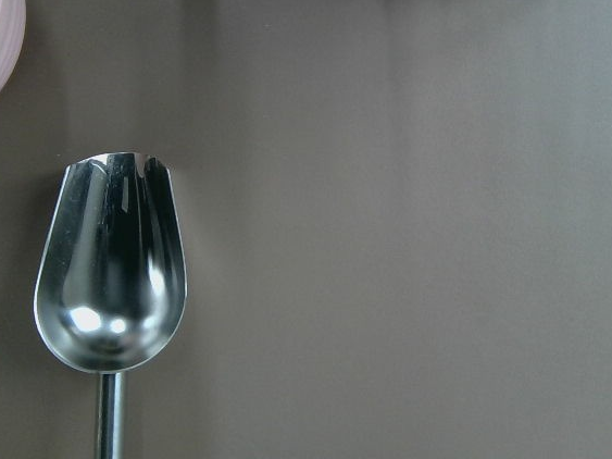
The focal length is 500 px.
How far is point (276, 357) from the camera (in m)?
0.37
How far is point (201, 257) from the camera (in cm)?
36.9
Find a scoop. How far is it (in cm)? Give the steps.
Location: (110, 290)
Edge pixels: (36, 287), (179, 320)
Size in pixels = √((179 - 36)² + (320 - 287)²) = 147 px
Actual size ≈ 9.5 cm
Depth = focal length × actual size / size in pixels = 500 × 9.5 / 147 = 32.3 cm
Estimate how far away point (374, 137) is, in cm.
37.4
